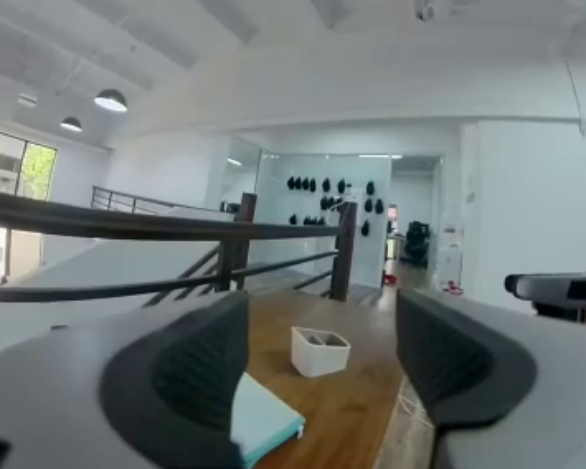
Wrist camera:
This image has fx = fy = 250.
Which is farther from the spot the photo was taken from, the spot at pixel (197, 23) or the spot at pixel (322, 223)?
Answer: the spot at pixel (322, 223)
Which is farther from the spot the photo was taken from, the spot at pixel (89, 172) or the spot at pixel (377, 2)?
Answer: the spot at pixel (89, 172)
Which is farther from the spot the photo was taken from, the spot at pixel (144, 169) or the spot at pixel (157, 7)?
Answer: the spot at pixel (144, 169)
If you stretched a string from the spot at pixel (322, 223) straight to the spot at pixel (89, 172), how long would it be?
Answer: 5.68 metres
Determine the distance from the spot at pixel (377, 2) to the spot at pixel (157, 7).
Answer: 3.06 metres
